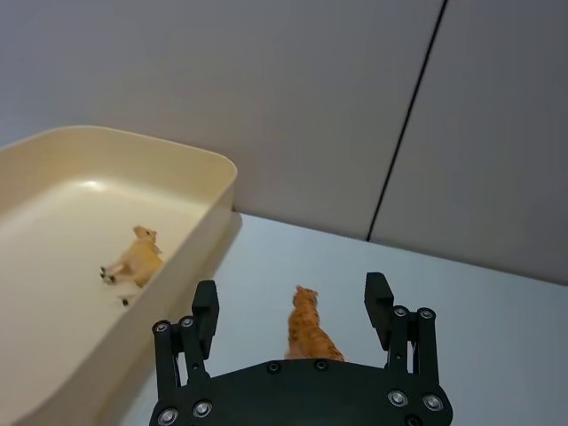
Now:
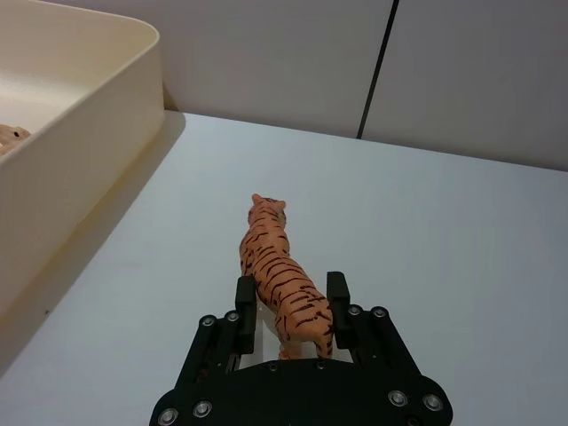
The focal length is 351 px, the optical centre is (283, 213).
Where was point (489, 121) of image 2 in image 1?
[464, 236]
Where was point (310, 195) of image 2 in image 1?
[332, 284]
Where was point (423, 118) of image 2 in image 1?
[416, 231]
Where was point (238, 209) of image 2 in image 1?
[283, 291]
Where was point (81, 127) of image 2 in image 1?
[197, 236]
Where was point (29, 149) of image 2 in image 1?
[177, 253]
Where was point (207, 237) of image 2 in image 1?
[262, 310]
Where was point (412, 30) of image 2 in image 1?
[407, 176]
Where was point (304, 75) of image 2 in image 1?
[332, 196]
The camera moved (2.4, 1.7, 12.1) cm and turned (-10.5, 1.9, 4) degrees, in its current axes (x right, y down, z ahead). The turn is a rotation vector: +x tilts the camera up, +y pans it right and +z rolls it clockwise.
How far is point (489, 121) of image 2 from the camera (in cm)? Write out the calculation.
Same point in image 1: (464, 236)
Lens distortion: small
Without the rotation = (464, 236) rotated by (10.5, -1.9, -4) degrees = (450, 159)
Shift in x = 450 − 489 = -39 px
Pixels from centre = 450 − 283 = 167 px
Depth = (focal length × move right − pixels from centre × move ahead) ÷ shift = (351 × 2.4 − 167 × 12.1) ÷ (-39) = (842.4 − 2020.7) ÷ (-39) = -1178.3 ÷ (-39) = 30.2 cm
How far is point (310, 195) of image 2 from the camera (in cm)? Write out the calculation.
Same point in image 1: (332, 284)
Lens distortion: small
Without the rotation = (332, 284) rotated by (10.5, -1.9, -4) degrees = (322, 216)
Shift in y = 216 − 195 = 21 px
Pixels from centre = 216 − 213 = 3 px
Depth = (focal length × move down − pixels from centre × move ahead) ÷ shift = (351 × 1.7 − 3 × 12.1) ÷ 21 = (596.7 − 36.3) ÷ 21 = 560.4 ÷ 21 = 26.7 cm
